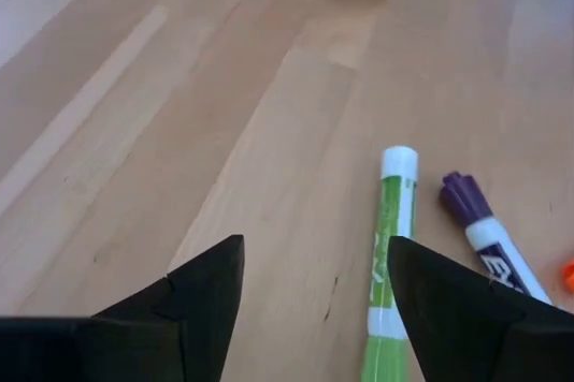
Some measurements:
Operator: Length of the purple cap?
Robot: 27 mm
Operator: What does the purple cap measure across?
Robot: 17 mm
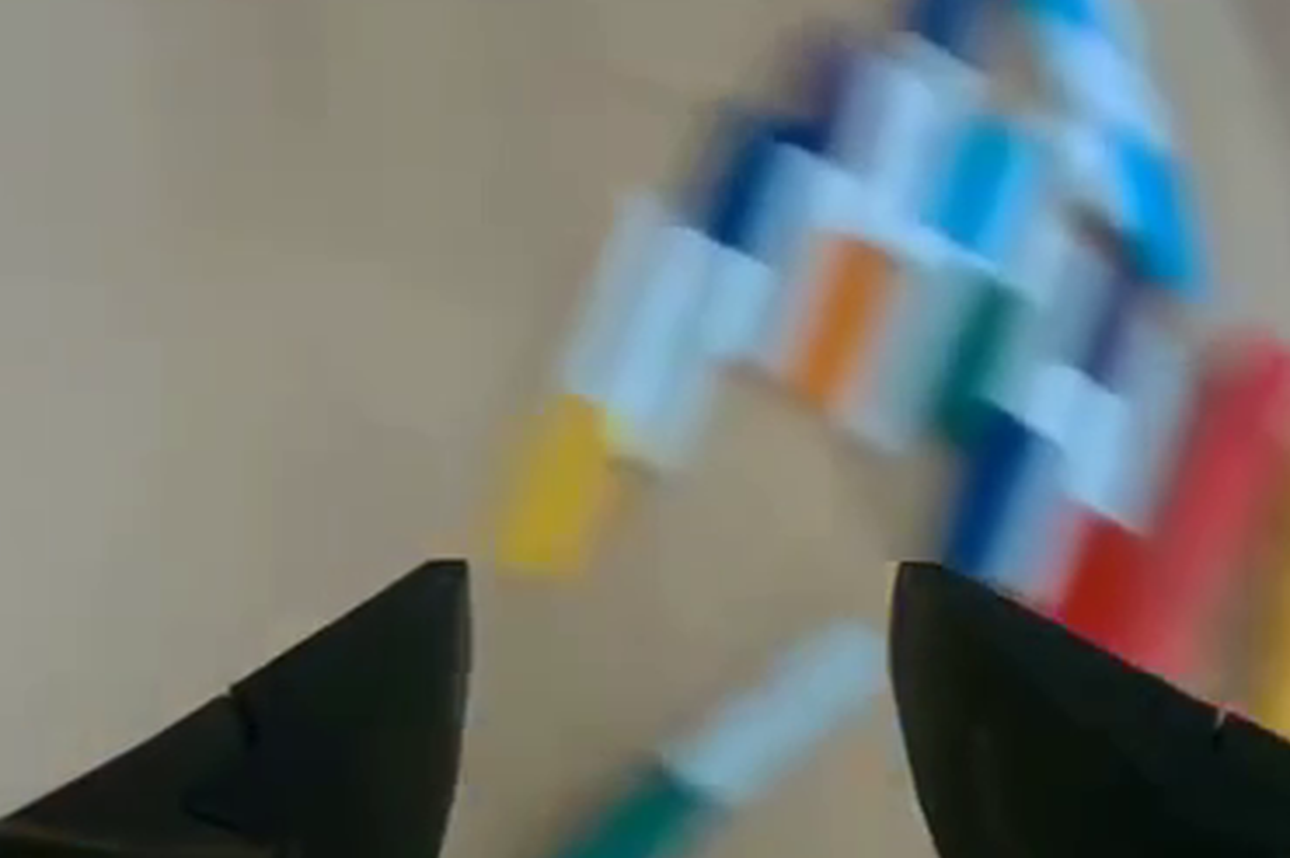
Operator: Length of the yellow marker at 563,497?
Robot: 38 mm
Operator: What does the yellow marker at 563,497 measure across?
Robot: 20 mm
